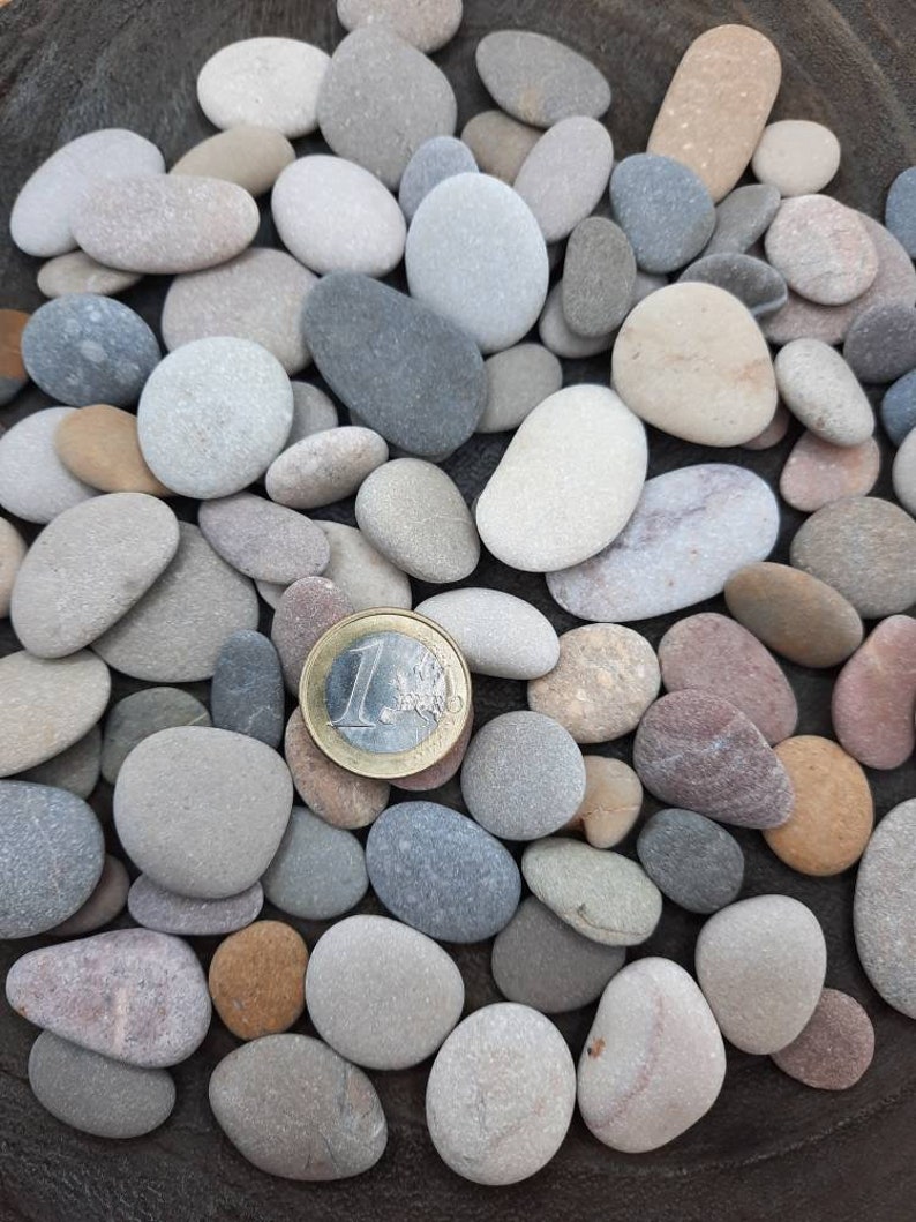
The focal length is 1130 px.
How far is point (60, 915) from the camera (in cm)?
14.7
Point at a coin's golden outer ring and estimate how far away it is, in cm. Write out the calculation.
Position in the image: (346, 642)
Endpoints: (306, 664), (466, 722)
Size in pixels = √((466 − 306)² + (722 − 664)²) = 170 px
Actual size ≈ 2.3 cm
Depth = focal length × actual size / size in pixels = 1130 × 2.3 / 170 = 15.3 cm
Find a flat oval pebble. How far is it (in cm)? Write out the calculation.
Position in the image: (674, 546)
Endpoints: (567, 609), (770, 490)
Size in pixels = √((770 − 567)² + (609 − 490)²) = 235 px
Actual size ≈ 3.3 cm
Depth = focal length × actual size / size in pixels = 1130 × 3.3 / 235 = 15.9 cm
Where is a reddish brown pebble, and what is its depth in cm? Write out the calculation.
Position in the image: (823, 808)
Endpoints: (820, 739), (825, 874)
Size in pixels = √((825 − 820)² + (874 − 739)²) = 135 px
Actual size ≈ 1.9 cm
Depth = focal length × actual size / size in pixels = 1130 × 1.9 / 135 = 15.9 cm
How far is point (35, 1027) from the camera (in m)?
0.151
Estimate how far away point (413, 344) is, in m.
0.159
